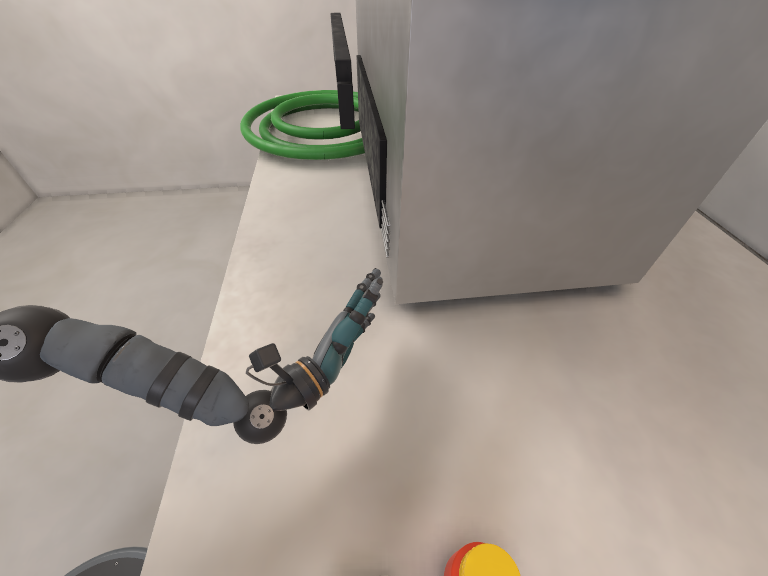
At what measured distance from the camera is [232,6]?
1.864m

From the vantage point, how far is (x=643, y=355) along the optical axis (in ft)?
1.987

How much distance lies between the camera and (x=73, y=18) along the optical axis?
1819 millimetres

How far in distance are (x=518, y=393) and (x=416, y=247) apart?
290mm

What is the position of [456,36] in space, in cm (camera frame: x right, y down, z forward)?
(7.4, -25.7, 34.7)

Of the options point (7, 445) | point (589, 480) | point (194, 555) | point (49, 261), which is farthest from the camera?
point (49, 261)

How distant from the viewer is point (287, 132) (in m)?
1.141

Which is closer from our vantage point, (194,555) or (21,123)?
(194,555)

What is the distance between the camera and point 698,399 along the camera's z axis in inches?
21.63

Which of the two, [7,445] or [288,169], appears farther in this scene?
[7,445]

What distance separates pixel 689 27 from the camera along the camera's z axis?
36.8cm

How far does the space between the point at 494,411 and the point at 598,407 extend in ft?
0.548

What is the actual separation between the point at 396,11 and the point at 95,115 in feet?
8.745

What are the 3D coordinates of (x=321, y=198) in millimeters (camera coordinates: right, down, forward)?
(-175, -250, 950)

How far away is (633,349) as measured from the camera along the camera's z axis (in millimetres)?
614

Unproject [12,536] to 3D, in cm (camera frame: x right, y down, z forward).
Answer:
(-120.6, 80.7, 110.3)

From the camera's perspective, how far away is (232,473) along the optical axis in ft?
1.535

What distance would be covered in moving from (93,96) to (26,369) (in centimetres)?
257.4

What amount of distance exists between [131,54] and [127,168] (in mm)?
769

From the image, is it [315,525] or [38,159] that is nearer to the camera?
[315,525]

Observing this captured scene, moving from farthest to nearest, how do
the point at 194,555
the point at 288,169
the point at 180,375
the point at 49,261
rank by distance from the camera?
the point at 49,261 > the point at 288,169 > the point at 194,555 > the point at 180,375

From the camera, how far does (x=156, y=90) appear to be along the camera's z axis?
82.67 inches

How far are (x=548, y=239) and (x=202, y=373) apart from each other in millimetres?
547
